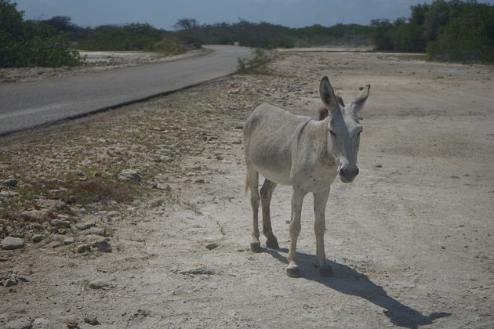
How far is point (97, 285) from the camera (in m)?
5.14
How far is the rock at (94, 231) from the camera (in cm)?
642.6
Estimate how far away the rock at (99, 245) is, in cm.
602.0
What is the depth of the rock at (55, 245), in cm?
603.5
